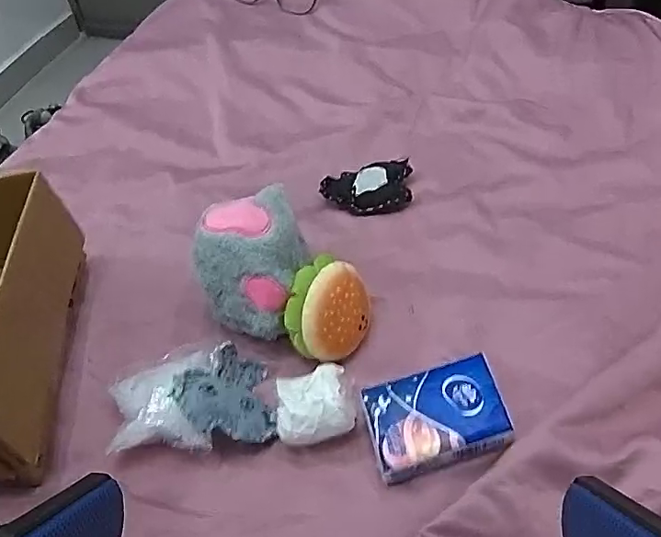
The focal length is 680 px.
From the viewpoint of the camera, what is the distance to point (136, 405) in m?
0.40

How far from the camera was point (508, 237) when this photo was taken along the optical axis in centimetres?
45.2

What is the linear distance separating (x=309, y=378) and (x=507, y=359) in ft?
0.38

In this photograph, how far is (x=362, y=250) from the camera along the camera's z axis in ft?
1.54

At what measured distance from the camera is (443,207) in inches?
19.02

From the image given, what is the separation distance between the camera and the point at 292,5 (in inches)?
27.83

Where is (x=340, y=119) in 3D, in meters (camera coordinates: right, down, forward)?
(0.008, -0.127, 0.574)

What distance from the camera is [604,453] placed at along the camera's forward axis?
1.073ft

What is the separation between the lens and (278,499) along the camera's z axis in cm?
35.9

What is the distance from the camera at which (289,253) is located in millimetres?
404

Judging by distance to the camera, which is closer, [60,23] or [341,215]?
[341,215]

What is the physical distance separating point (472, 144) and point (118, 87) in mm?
366

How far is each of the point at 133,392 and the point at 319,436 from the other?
12.2 centimetres

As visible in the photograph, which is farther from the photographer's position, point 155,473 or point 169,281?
point 169,281

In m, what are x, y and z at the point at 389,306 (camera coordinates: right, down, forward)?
(0.037, 0.024, 0.431)

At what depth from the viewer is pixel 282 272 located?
399 mm

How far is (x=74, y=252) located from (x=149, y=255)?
0.06 meters

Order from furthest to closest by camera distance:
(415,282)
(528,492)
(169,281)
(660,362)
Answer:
(169,281), (415,282), (660,362), (528,492)

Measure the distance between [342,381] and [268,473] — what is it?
6.6cm

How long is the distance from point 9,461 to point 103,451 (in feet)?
0.20

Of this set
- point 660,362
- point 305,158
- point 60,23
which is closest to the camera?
point 660,362

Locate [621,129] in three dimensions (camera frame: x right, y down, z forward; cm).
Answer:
(23.3, -11.5, 51.3)

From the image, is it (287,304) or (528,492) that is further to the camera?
(287,304)
